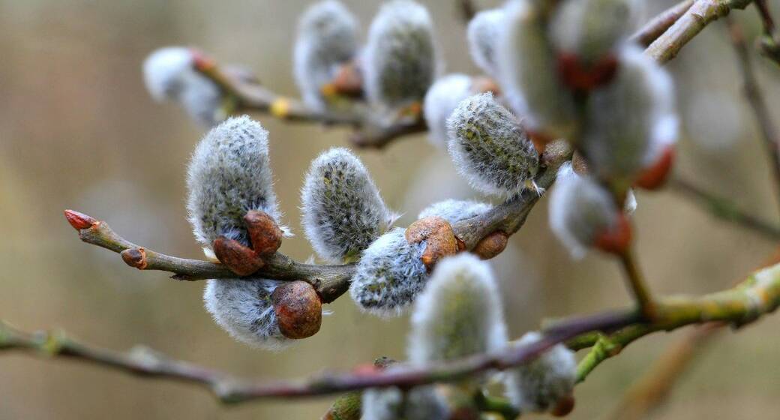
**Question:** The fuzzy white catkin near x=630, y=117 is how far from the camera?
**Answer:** around 13 centimeters

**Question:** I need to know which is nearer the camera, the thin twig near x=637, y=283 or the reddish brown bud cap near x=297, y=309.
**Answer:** the thin twig

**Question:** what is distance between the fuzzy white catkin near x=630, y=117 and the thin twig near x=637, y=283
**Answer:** around 2 centimeters

